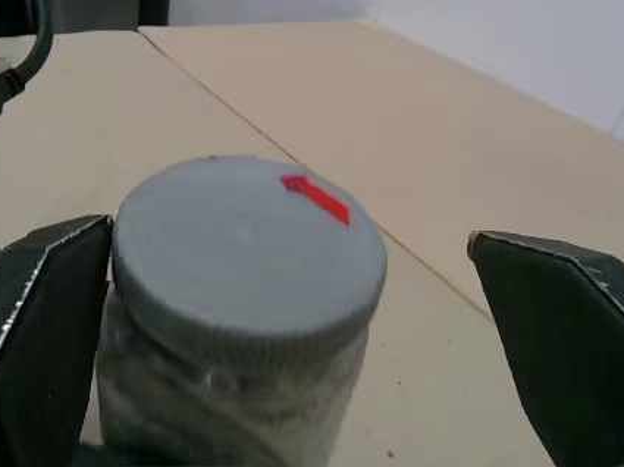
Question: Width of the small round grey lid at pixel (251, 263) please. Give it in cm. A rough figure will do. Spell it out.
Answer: Four centimetres.

